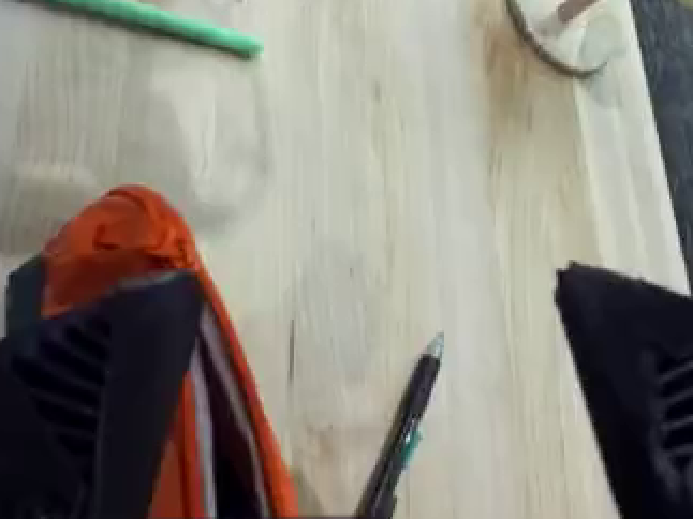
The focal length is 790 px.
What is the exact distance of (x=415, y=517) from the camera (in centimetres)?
38.6

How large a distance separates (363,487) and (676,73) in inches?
89.53

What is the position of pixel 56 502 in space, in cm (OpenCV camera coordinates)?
(-4.1, 3.4, 11.3)

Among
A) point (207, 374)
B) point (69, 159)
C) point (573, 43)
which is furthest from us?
point (573, 43)

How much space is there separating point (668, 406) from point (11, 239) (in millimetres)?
284

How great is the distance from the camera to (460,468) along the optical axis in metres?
0.408

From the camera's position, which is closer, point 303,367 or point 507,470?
point 303,367

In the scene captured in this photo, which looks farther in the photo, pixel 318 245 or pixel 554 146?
pixel 554 146

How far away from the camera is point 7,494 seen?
0.113m

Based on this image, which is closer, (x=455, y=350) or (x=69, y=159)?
(x=69, y=159)

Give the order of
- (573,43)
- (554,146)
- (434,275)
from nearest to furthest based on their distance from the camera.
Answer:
(434,275), (554,146), (573,43)

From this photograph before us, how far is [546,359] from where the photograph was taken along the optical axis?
1.525 ft

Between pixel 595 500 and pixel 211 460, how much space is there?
0.909 ft

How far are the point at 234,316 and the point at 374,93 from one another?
17.3cm

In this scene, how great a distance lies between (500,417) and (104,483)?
33.3 cm

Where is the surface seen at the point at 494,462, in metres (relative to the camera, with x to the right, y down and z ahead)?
(0.079, 0.108, 0.420)

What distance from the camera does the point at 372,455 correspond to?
386 mm

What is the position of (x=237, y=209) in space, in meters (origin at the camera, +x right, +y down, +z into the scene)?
(-0.055, -0.026, 0.396)

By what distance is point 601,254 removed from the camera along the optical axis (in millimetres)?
522

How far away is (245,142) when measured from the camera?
41.2 cm

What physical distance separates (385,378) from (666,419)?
0.907ft

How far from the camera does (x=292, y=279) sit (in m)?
0.398

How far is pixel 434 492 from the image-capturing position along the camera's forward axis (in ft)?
1.300
